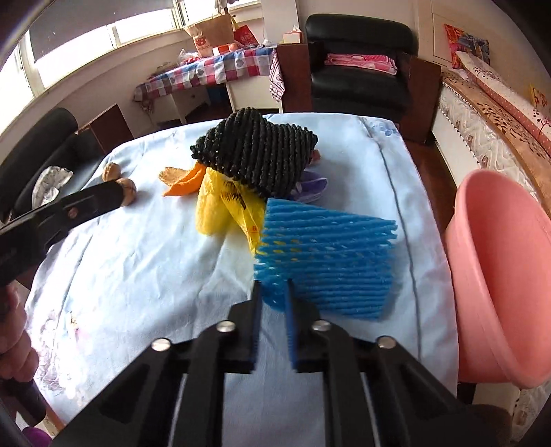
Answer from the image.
(1) What's the camera depth reading for the surface at (393, 206)? Give it in centimetres.
Solution: 15.7 centimetres
(2) What's the camera depth reading for the surface at (290, 111)? Give it in centimetres.
Solution: 118.1 centimetres
(3) What's the camera depth reading for the surface at (342, 319)? Give it in centimetres.
Solution: 12.1 centimetres
(4) What's the camera depth reading for the surface at (192, 257)? Give it in centimetres.
Solution: 16.6 centimetres
